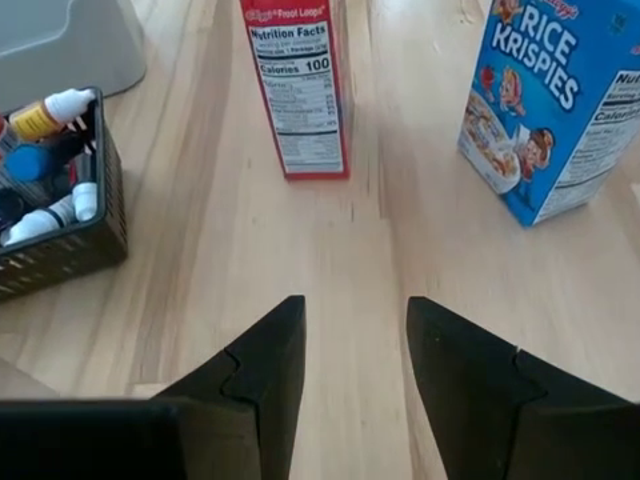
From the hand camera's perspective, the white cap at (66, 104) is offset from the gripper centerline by 4.7 centimeters up.
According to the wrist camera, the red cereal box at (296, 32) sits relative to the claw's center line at 7.8 centimeters up.
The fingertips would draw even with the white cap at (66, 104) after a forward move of 16.7 centimeters.
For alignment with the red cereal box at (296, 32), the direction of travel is left.
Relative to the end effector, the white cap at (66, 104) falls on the left.
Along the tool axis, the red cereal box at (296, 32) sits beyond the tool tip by 11.1 centimeters.
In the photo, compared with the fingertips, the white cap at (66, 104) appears higher.
